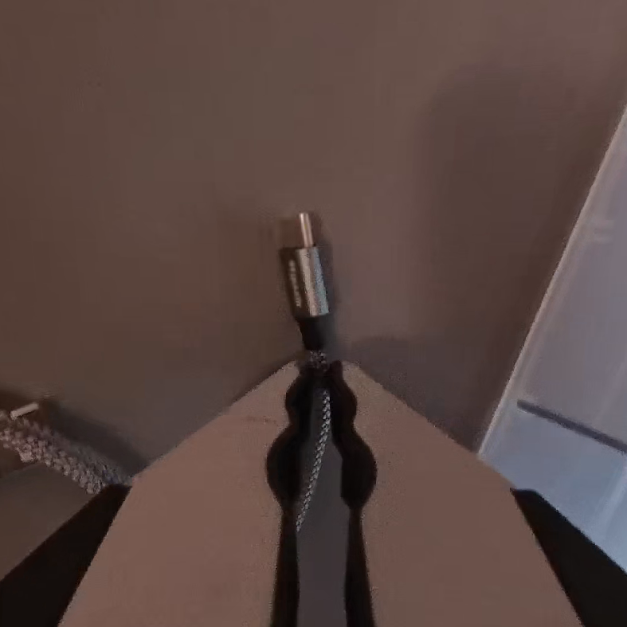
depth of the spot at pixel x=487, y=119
164 mm
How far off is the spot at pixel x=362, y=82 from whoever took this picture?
151 mm
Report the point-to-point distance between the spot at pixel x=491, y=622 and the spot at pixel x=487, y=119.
126 mm
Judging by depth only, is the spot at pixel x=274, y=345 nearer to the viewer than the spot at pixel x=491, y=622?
No
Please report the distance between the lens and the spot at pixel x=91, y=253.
134 mm
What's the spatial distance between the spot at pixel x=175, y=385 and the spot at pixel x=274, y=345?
25 mm
